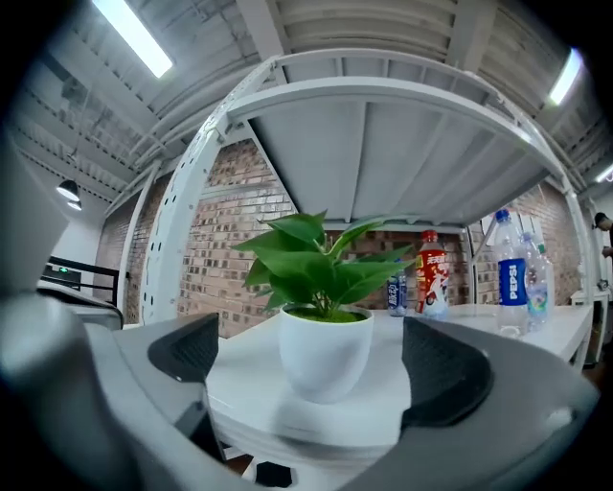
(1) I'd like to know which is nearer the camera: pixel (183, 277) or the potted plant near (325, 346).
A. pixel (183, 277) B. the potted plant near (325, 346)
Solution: B
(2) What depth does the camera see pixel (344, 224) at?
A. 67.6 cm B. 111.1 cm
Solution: A
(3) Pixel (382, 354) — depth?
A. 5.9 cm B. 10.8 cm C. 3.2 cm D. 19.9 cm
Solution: D
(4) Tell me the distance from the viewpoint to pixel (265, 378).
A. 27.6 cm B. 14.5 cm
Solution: B
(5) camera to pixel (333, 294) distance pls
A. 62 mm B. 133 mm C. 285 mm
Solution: B
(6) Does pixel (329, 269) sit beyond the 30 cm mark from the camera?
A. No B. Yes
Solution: A
